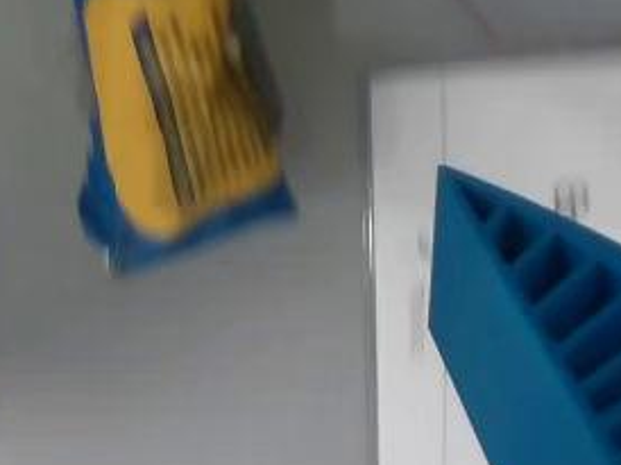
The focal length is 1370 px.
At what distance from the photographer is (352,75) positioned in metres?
0.27

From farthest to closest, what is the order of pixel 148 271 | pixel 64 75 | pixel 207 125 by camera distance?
pixel 148 271, pixel 64 75, pixel 207 125

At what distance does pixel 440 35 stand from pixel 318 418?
0.09 m

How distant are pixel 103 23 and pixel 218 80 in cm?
2.3

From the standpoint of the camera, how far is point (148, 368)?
0.981ft

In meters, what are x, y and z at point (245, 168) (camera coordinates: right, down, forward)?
(-0.012, -0.012, 0.254)

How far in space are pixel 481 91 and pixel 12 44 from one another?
9.4cm

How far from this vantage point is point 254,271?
11.44 inches

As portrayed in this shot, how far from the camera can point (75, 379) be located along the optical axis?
29.9 cm

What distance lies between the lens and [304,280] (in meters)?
0.29

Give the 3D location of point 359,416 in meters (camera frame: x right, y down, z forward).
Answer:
(0.011, 0.041, 0.308)

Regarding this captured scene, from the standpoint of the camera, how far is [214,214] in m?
0.26

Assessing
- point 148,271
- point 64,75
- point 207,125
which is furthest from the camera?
point 148,271

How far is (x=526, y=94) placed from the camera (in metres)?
0.28

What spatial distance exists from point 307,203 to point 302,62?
0.03 metres

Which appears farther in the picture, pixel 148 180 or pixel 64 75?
pixel 64 75

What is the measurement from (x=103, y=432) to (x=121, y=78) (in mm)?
99

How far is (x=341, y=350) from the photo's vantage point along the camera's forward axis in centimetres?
30.1

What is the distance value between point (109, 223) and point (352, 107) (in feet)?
0.18

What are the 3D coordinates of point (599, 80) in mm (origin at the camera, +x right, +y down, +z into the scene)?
(57, -30, 278)

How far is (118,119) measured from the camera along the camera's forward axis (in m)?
0.24

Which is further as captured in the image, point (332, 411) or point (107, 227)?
point (332, 411)

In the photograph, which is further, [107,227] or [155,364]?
[155,364]
